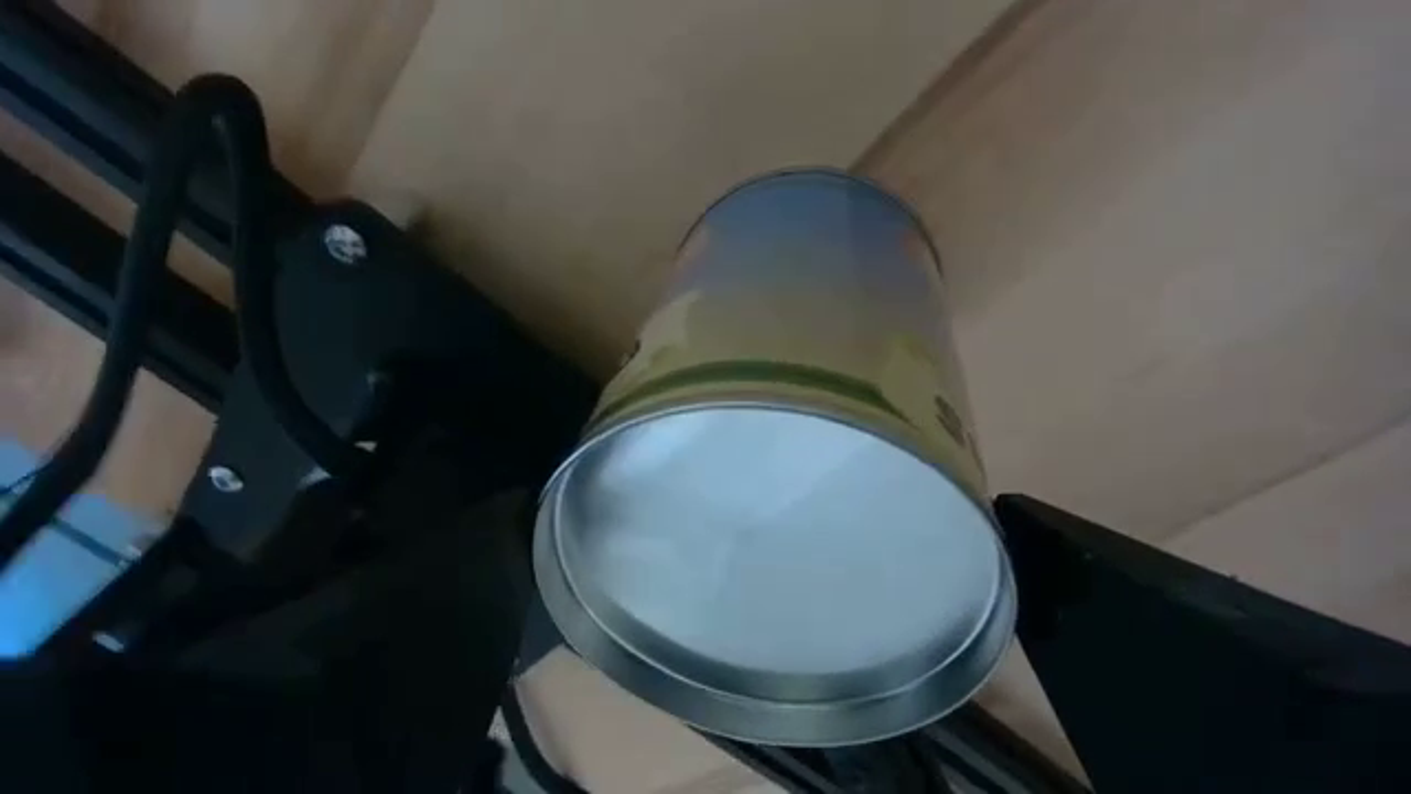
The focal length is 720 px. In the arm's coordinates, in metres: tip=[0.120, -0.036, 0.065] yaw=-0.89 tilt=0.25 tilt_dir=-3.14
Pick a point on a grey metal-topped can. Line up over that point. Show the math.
Grey metal-topped can: pixel (830, 647)
Spot straight below the gripper: (805, 294)
Offset right in the image ≈ 0.009 m
Offset up in the image ≈ -0.020 m
Image right, in the arm's axes = (cos(yaw), sin(yaw)) = (cos(-0.89), sin(-0.89)) = (0.629, -0.777)
Image up, in the arm's axes = (-sin(yaw), cos(yaw)) = (0.777, 0.629)
Move = offset right × image right + offset up × image up = 0.009 × (0.629, -0.777) + (-0.020) × (0.777, 0.629) = (-0.010, -0.020) m
Target = tip + move = (0.120, -0.036) + (-0.010, -0.020) = (0.110, -0.056) m
Distance to move = √((-0.010)² + (-0.020)²) = 0.022 m
Lined up before the move (within 0.02 m)? 0.022 ≥ 0.02, so no
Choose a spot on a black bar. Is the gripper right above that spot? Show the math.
Black bar: pixel (60, 252)
Spot straight below the gripper: (805, 294)
Offset right in the image ≈ -0.221 m
Offset up in the image ≈ 0.004 m
Image right, in the arm's axes = (cos(yaw), sin(yaw)) = (cos(-0.89), sin(-0.89)) = (0.629, -0.777)
Image up, in the arm's axes = (-sin(yaw), cos(yaw)) = (0.777, 0.629)
Move = offset right × image right + offset up × image up = -0.221 × (0.629, -0.777) + 0.004 × (0.777, 0.629) = (-0.136, 0.174) m
Target = tip + move = (0.120, -0.036) + (-0.136, 0.174) = (-0.016, 0.138) m
Distance to move = √((-0.136)² + 0.174²) = 0.221 m
Lined up (within 0.02 m)? 0.221 ≥ 0.02, so no
